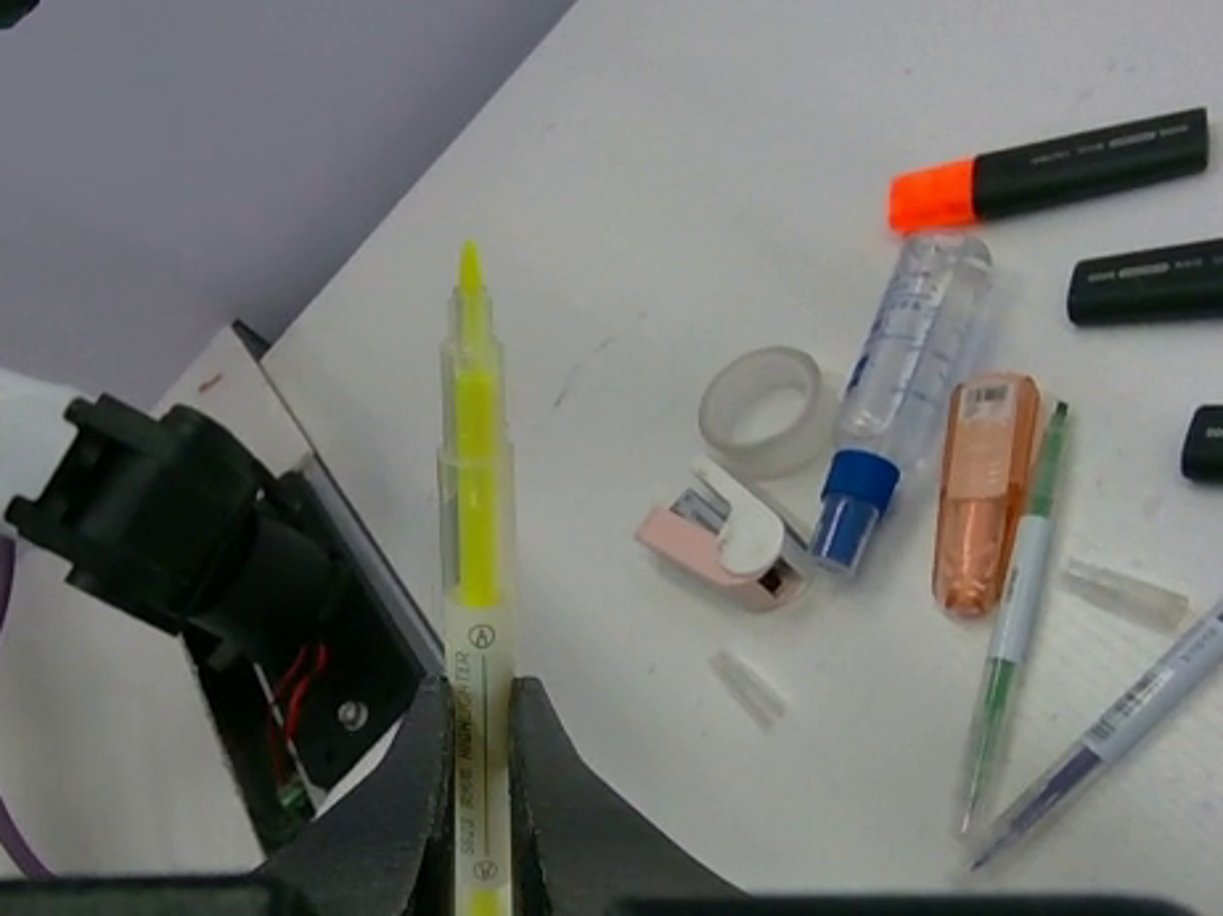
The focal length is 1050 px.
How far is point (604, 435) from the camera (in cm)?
46.5
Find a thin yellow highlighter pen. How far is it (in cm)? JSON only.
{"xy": [475, 504], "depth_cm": 13.0}
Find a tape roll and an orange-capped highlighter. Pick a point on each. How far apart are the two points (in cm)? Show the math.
Tape roll: pixel (769, 406), depth: about 41.2 cm
Orange-capped highlighter: pixel (1046, 165), depth: about 36.9 cm
Gap across the image: about 12.0 cm
Depth gap = 41.2 - 36.9 = 4.3 cm
Distance = sqrt(gap across the image^2 + depth gap^2) = sqrt(12.0^2 + 4.3^2) = 12.7 cm
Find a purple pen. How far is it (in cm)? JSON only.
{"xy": [1166, 689], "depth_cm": 27.8}
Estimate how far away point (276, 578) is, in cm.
47.3
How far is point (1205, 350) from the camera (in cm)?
32.0
